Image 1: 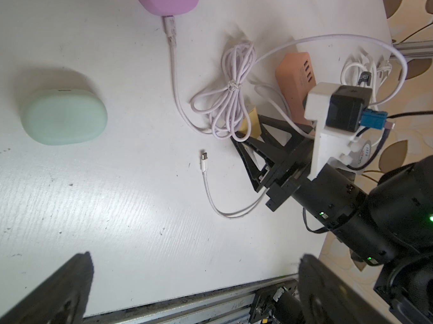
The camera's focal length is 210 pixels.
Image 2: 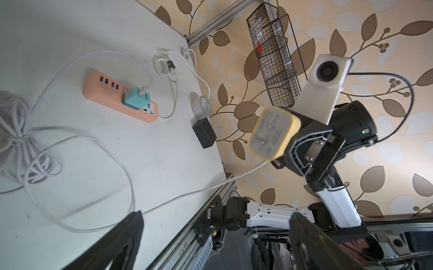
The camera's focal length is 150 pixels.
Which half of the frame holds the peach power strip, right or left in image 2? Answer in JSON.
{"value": "left"}
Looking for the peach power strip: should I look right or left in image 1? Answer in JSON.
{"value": "right"}
